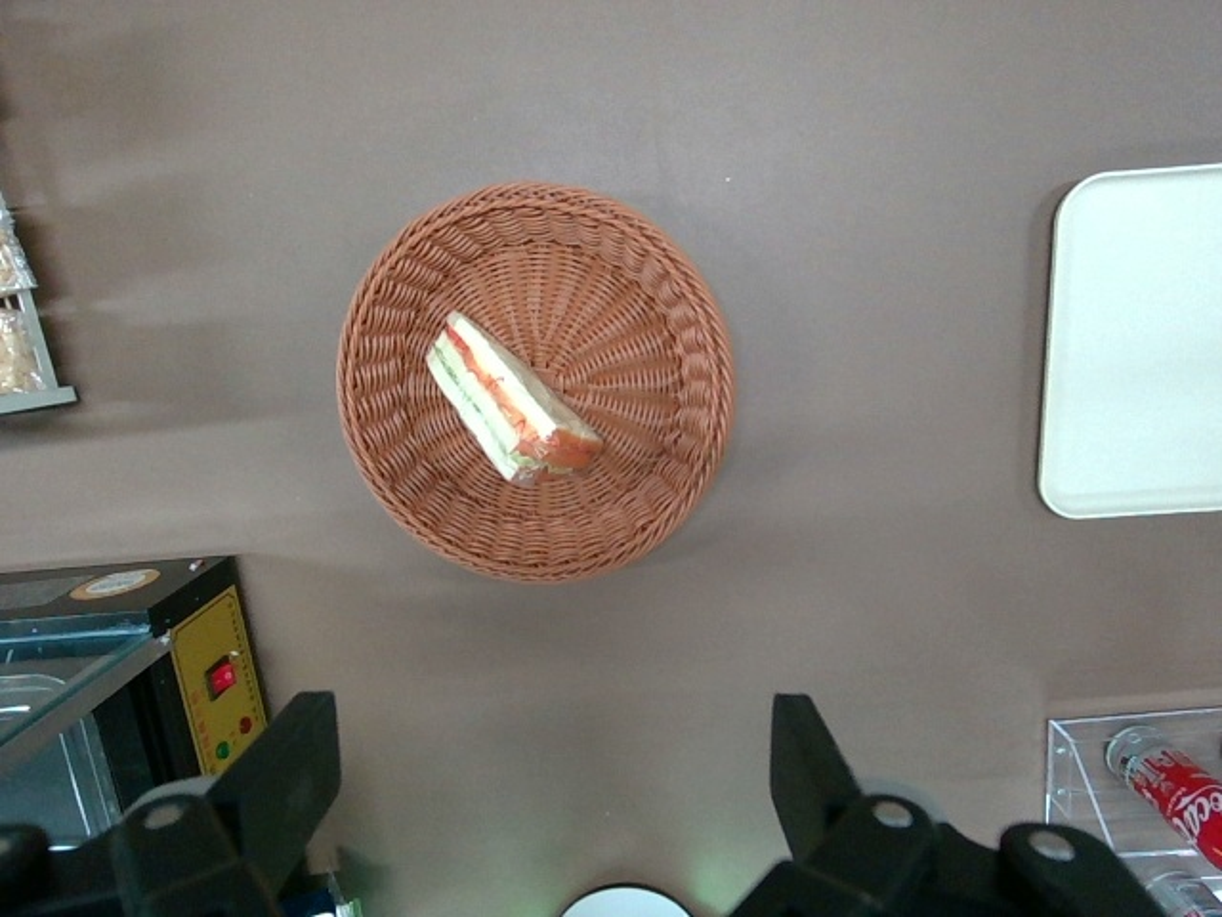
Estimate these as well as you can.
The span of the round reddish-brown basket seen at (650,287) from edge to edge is 29.2 cm.
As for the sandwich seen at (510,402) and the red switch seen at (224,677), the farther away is the red switch.
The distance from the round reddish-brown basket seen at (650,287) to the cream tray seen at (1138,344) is 38.3 cm.
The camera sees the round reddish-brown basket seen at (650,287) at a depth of 55.6 cm.
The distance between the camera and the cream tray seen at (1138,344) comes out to 57.1 cm.
